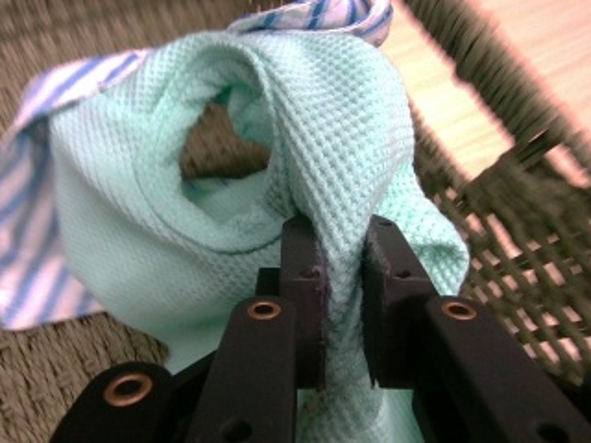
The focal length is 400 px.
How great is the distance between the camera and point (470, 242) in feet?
0.52

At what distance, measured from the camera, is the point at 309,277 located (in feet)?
0.26

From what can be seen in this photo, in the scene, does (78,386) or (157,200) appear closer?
(157,200)

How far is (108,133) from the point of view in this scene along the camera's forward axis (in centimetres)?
12.5

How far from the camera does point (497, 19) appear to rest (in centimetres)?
29.3

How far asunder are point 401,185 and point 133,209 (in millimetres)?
79

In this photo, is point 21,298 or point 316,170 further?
point 21,298

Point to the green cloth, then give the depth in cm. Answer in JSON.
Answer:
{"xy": [316, 120], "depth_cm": 9.7}

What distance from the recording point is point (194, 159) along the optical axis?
0.21 m

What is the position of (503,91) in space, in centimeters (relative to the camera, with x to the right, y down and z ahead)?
(6.0, -3.7, 11.4)

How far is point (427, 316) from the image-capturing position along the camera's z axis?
2.73 inches

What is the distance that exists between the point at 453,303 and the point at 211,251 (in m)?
0.07

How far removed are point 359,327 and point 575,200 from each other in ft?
0.23

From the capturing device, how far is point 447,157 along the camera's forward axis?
0.15m

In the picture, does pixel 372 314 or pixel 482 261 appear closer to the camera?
pixel 372 314

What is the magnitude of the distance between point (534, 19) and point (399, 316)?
32.5cm

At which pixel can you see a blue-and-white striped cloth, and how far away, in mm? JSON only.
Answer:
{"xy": [23, 211], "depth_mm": 174}

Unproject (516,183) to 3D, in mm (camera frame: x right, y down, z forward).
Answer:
(69, -12, 124)

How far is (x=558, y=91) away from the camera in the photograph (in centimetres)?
27.5
